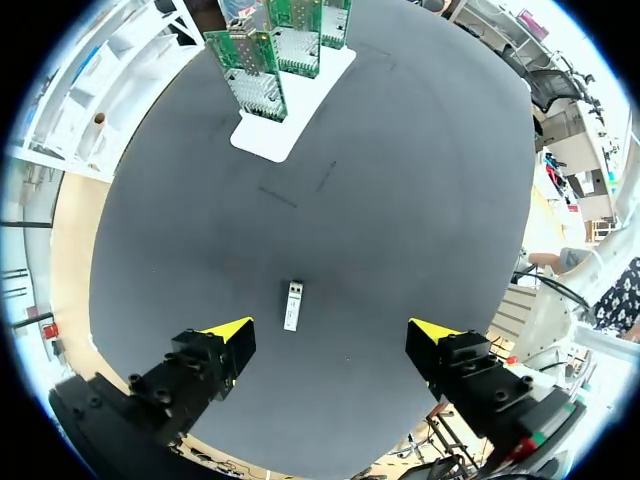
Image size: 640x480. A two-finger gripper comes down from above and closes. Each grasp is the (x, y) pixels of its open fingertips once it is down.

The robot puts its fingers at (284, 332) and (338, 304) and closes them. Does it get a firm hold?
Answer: No

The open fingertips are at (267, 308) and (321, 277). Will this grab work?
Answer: Yes

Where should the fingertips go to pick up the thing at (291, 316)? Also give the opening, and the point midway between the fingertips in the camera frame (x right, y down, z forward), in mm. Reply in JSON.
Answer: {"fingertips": [[278, 303], [310, 309]], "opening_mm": 36, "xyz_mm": [-40, 69, 226]}

